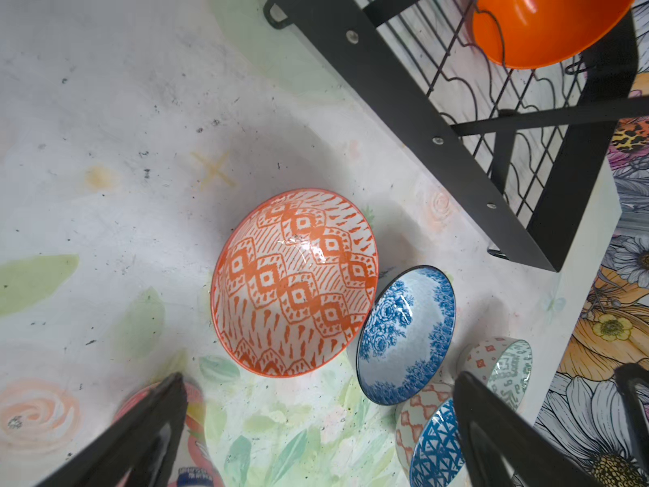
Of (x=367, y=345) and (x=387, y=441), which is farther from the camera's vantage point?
(x=387, y=441)

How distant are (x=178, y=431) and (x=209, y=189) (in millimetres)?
137

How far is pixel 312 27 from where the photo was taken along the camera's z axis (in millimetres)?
166

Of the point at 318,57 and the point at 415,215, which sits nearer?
the point at 318,57

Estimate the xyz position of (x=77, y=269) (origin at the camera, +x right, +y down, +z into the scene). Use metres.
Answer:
(-0.146, 0.014, 0.159)

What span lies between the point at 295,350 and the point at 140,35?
0.208 meters

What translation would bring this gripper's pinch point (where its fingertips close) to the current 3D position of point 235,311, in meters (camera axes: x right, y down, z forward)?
(-0.058, -0.005, 0.090)

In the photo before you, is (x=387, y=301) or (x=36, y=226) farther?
(x=387, y=301)

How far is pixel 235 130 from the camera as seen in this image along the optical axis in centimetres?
18.8

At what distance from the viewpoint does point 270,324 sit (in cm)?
20.9

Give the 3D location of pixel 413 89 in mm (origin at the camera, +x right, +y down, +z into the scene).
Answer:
(57, -92, 172)

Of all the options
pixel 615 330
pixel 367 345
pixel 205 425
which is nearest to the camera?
pixel 205 425

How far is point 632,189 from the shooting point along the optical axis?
23.89 inches

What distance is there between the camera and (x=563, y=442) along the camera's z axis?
2.039ft

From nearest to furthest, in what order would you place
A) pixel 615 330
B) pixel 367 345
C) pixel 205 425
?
pixel 205 425 < pixel 367 345 < pixel 615 330

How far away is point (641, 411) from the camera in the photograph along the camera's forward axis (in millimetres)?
232

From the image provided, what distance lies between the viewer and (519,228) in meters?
0.270

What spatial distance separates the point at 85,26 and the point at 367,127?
194 mm

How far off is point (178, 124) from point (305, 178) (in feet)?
0.312

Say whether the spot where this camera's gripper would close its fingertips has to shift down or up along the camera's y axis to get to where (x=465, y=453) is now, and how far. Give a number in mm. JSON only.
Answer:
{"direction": "down", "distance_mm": 18}

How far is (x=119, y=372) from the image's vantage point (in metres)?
0.182

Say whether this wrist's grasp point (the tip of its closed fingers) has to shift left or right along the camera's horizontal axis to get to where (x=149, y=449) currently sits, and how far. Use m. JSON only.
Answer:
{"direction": "left", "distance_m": 0.047}

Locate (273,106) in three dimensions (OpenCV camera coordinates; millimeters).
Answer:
(-38, -95, 197)

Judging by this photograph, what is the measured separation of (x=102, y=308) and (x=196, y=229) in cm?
7.1

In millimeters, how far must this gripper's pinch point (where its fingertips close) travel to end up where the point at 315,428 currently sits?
226

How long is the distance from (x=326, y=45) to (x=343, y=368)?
10.46 inches

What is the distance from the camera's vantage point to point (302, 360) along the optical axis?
0.194 meters
